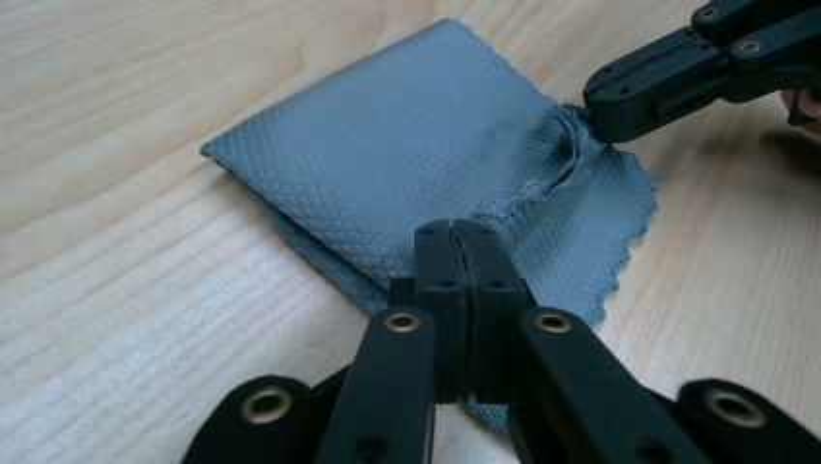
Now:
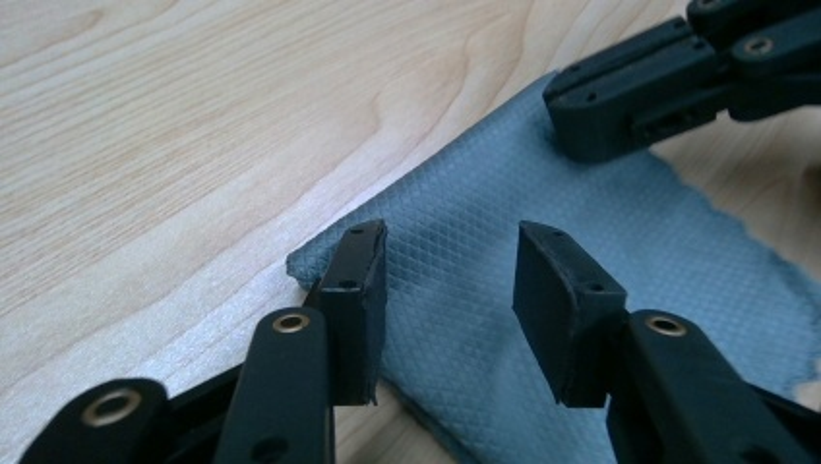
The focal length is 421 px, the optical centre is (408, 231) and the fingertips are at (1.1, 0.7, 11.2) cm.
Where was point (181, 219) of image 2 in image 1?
[121, 134]
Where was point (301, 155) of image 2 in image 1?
[232, 87]
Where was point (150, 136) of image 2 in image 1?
[90, 67]
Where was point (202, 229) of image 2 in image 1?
[142, 140]
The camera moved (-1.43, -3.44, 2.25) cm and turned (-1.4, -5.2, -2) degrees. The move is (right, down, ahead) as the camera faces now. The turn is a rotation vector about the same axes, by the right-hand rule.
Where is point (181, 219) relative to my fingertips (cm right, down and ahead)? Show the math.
Same point in image 1: (121, 134)
Lens distortion: small
Corrected for the turn = (121, 134) rotated by (1.4, 5.2, 2) degrees = (176, 120)
Disparity in y = 120 - 219 = -99 px
Pixels from centre = 120 - 231 = -111 px
Depth = (focal length * move down - pixels from centre * move ahead) / disparity = (421 * (-3.44) - (-111) * 2.25) / (-99) = (-1448.24 - (-249.75)) / (-99) = -1198.49 / (-99) = 12.1 cm
Right of the camera = (x - centre x) * depth / focal length = (181 - 408) * 12.1 / 421 = -6.5 cm
Down from the camera = (y - centre y) * depth / focal length = (219 - 231) * 12.1 / 421 = -0.3 cm
From the fingertips = (right, down, depth) - fingertips = (-6.5, -0.3, 12.1) - (1.1, 0.7, 11.2) = (-7.6, -1.0, 0.9) cm
Would the fingertips close on that exact spot? no
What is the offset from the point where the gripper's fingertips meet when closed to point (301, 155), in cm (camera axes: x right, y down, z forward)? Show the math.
Same point in image 1: (232, 87)
Lens distortion: small
Corrected for the turn = (232, 87) rotated by (1.4, 5.2, 2) degrees = (279, 75)
Disparity in y = 75 - 155 = -80 px
Pixels from centre = 75 - 231 = -156 px
Depth = (focal length * move down - pixels from centre * move ahead) / disparity = (421 * (-3.44) - (-156) * 2.25) / (-80) = (-1448.24 - (-351)) / (-80) = -1097.24 / (-80) = 13.7 cm
Right of the camera = (x - centre x) * depth / focal length = (301 - 408) * 13.7 / 421 = -3.5 cm
Down from the camera = (y - centre y) * depth / focal length = (155 - 231) * 13.7 / 421 = -2.5 cm
From the fingertips = (right, down, depth) - fingertips = (-3.5, -2.5, 13.7) - (1.1, 0.7, 11.2) = (-4.6, -3.2, 2.5) cm
Would the fingertips close on that exact spot? no
